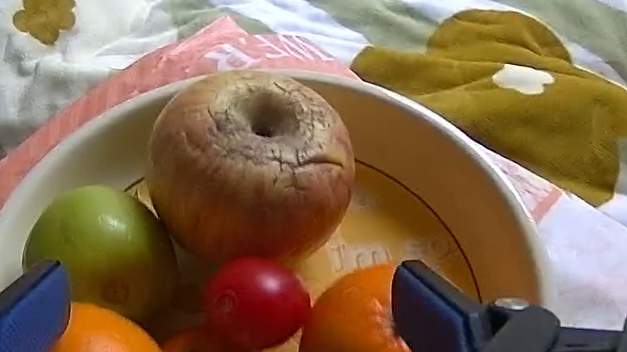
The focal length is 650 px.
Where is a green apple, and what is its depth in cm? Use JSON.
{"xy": [102, 249], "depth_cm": 19.8}
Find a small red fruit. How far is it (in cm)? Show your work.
Location: (257, 301)
Opposite edges: (220, 269), (289, 338)
Apparent span = sqrt((289 - 220)**2 + (338 - 269)**2) = 98 px
True span ~ 2.9 cm
Depth = focal length * true span / apparent span = 650 * 2.9 / 98 = 19.2 cm
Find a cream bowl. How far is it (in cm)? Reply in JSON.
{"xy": [503, 185], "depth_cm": 21.3}
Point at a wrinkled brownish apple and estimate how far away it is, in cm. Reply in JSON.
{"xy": [250, 166], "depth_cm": 19.5}
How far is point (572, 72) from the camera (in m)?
0.524
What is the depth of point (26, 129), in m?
0.572
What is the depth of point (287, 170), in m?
0.196
